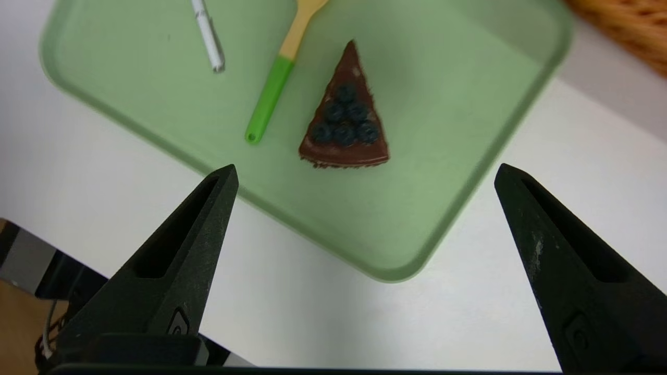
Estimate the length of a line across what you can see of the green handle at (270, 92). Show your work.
True size ≈ 7.7 cm
Endpoints: (249, 142), (286, 58)
Apparent size = √((286 - 249)² + (142 - 58)²) = 92 px
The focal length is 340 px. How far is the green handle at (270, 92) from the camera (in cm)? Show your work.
Depth = focal length · true size / apparent size = 340 · 7.7 / 92 = 28.5 cm
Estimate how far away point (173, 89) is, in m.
0.295
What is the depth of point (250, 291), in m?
0.317
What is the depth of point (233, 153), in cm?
30.0
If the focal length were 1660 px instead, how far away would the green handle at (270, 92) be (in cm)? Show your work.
Depth = focal length · true size / apparent size = 1660 · 7.7 / 92 = 138.9 cm
